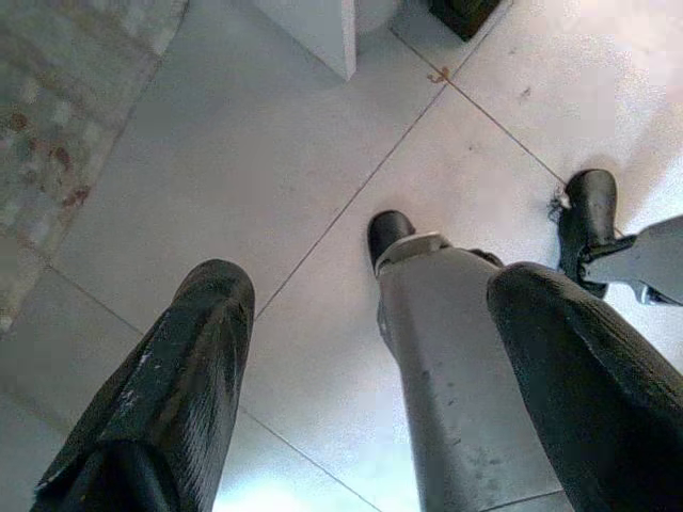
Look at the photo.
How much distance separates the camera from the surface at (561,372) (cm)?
Maybe 7.6 centimetres.
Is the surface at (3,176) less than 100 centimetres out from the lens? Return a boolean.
true
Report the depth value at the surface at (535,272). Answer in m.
Approximately 0.092 metres.
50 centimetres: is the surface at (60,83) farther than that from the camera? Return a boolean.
true
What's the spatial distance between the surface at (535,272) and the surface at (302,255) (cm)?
It comes to 55.5 centimetres.
